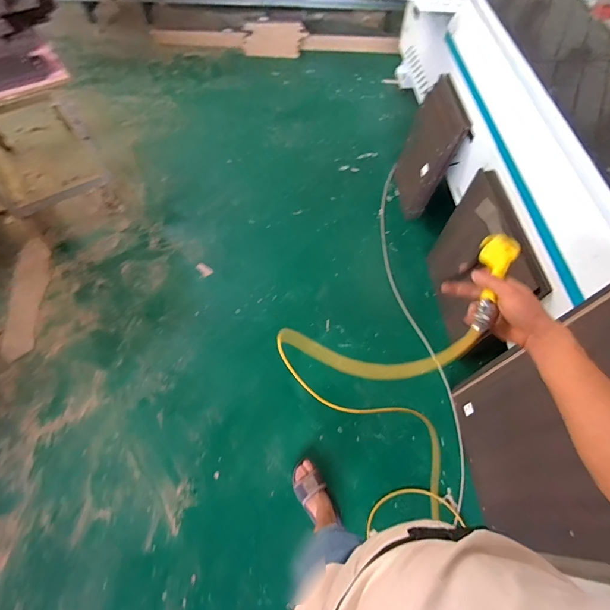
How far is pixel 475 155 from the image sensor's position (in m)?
1.599

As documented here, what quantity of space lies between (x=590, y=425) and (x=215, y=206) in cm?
206.9

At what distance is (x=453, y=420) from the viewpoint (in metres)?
1.465

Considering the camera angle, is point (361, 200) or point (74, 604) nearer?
point (74, 604)

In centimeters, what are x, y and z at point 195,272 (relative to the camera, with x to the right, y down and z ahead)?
(-59.1, -17.5, 192.1)

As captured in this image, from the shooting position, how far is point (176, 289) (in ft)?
6.144

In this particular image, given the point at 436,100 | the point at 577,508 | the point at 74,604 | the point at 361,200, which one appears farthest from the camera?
the point at 361,200

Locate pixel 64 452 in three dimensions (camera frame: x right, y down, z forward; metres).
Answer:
(-0.998, 0.615, 1.469)

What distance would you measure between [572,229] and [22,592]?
2.179 m

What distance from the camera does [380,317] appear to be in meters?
1.746

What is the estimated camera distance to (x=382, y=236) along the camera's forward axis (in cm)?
202.5

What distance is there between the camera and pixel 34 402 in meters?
1.573

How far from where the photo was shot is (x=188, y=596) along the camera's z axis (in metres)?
1.204

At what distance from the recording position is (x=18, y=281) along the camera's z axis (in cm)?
182.2

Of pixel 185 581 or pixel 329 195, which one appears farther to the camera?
pixel 329 195

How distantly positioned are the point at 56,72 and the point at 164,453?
162.1 centimetres

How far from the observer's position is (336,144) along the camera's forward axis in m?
2.362

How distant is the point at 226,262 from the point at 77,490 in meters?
1.221

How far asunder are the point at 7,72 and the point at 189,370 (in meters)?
1.400

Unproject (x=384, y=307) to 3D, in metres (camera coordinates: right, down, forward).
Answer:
(0.409, 0.013, 1.760)

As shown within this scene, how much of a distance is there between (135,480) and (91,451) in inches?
10.18

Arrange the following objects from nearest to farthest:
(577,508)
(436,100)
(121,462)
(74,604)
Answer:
(577,508)
(74,604)
(121,462)
(436,100)

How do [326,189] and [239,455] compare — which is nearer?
[239,455]
